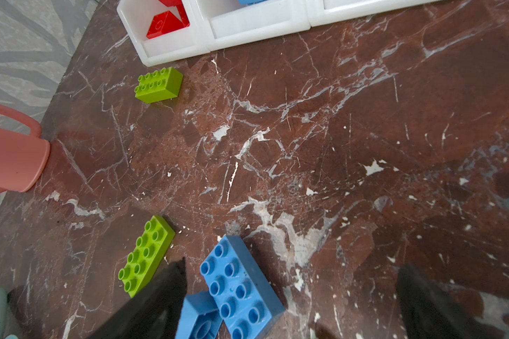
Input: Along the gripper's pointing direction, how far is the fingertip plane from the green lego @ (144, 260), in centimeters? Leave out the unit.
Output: 9
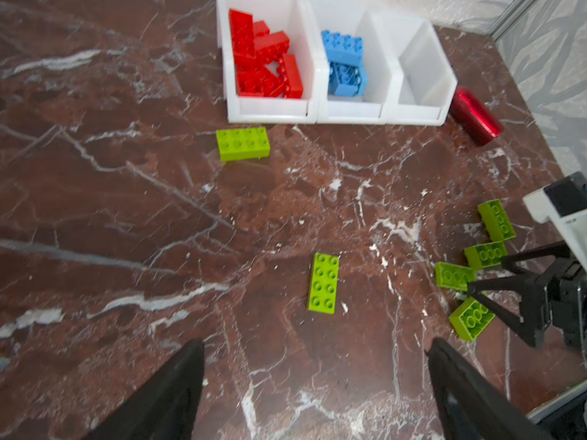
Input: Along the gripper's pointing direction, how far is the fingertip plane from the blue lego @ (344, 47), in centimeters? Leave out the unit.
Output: 37
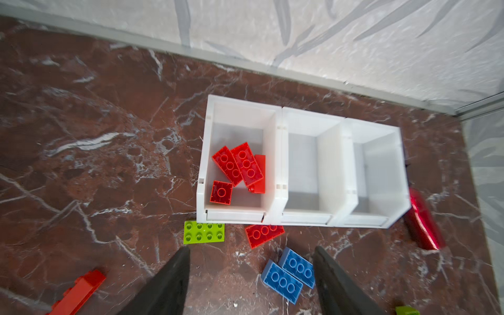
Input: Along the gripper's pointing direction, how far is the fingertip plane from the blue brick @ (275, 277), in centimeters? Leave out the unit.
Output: 12
